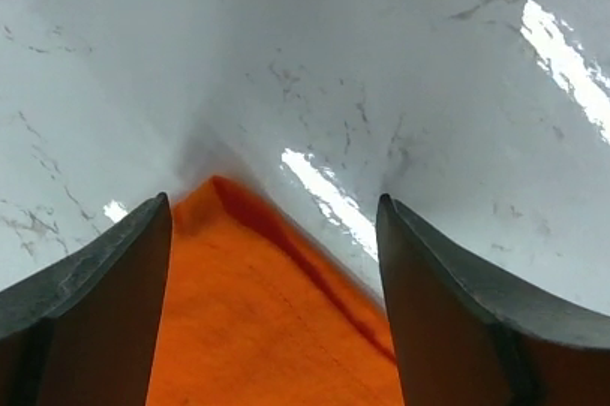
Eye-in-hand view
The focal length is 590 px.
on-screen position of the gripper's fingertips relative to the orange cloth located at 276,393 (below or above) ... above
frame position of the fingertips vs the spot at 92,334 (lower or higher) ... higher
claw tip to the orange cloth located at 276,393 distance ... 3 inches
